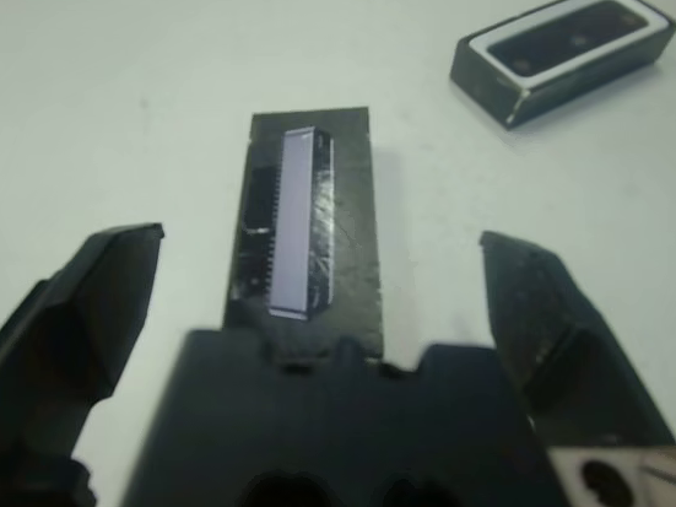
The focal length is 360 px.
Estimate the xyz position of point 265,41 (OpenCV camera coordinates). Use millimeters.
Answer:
(-45, -132, 230)

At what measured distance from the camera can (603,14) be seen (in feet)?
0.640

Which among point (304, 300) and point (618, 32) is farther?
point (618, 32)

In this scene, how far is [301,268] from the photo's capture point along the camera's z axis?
123 mm

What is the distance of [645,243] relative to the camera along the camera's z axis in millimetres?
152

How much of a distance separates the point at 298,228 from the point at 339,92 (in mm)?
108

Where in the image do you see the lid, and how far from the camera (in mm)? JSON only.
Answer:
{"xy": [304, 226], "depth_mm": 132}

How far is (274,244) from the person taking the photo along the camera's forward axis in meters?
0.128

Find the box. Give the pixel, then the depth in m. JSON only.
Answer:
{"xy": [568, 50], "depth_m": 0.181}

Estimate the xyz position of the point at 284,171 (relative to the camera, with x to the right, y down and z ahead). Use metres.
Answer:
(-0.022, -0.033, 0.146)

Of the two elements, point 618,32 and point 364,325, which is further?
point 618,32

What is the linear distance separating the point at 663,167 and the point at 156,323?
232 mm

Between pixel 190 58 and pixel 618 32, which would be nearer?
pixel 618 32

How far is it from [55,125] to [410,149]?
20.0 cm

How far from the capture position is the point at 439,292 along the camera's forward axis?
145 millimetres

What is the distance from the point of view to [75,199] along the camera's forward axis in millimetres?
176

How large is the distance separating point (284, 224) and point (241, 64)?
0.140 m

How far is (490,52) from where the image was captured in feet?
0.604

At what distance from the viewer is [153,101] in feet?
0.682
